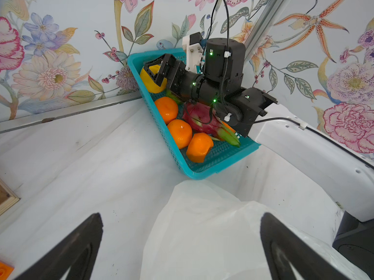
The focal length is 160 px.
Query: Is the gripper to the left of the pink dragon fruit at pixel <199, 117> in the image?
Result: yes
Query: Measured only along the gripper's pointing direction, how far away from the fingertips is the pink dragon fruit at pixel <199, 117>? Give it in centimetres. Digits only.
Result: 33.2
